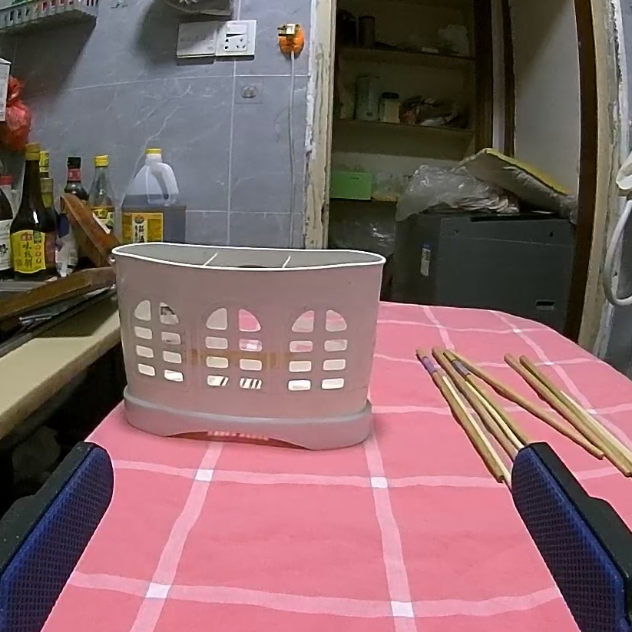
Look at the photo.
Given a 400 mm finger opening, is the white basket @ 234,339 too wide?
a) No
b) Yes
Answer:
a) No
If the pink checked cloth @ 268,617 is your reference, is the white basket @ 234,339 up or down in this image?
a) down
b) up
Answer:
b) up
